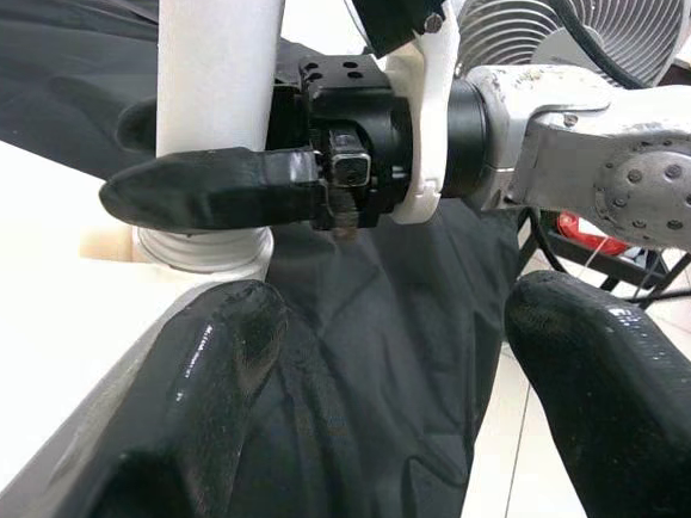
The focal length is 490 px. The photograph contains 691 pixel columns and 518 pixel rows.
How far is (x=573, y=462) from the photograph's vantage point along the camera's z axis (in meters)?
0.07

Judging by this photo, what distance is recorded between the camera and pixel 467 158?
0.615 ft

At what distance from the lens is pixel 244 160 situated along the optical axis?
0.15 meters

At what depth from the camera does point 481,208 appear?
0.694 feet

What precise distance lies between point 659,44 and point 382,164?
1.680ft

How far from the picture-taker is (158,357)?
0.07 metres

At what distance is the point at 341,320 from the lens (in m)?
0.23

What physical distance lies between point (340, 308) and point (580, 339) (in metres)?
0.17

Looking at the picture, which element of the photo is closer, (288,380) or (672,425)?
(672,425)

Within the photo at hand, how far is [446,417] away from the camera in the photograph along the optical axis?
0.21 meters

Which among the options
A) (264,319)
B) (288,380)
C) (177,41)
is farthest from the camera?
(288,380)

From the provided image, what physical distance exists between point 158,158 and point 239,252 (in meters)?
0.05

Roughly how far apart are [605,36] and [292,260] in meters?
0.47

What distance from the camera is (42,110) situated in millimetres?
290

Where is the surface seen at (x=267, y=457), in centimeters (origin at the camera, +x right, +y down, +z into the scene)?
(-2.7, 6.9, 16.7)

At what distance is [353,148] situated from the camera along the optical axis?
0.512 ft

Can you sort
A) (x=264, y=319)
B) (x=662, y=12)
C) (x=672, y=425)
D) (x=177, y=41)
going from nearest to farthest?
(x=672, y=425) → (x=264, y=319) → (x=177, y=41) → (x=662, y=12)

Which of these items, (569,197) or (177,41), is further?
(569,197)

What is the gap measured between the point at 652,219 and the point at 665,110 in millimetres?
41

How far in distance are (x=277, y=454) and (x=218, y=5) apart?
5.70 inches

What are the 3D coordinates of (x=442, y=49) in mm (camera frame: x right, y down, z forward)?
(30, -65, 149)

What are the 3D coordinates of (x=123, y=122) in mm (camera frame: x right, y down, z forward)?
(-94, -58, 205)

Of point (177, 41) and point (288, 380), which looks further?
point (288, 380)
